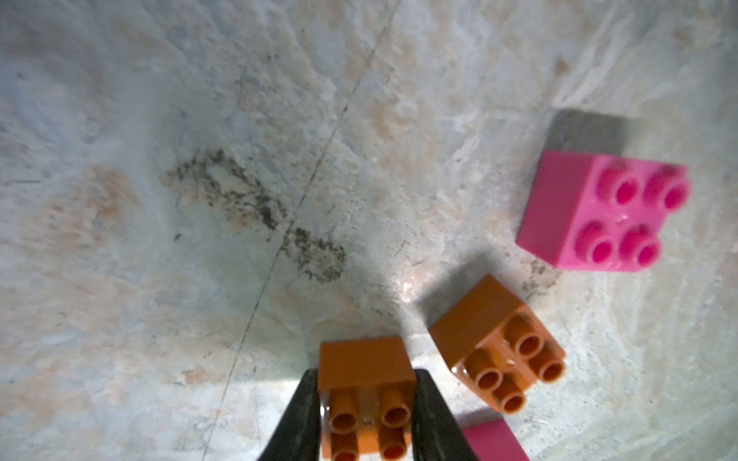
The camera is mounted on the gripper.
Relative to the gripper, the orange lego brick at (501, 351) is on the right.
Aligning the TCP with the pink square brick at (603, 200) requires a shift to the right.
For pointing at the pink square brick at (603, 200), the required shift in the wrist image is up.
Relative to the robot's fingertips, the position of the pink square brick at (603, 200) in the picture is higher.
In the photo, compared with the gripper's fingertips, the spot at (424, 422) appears lower.
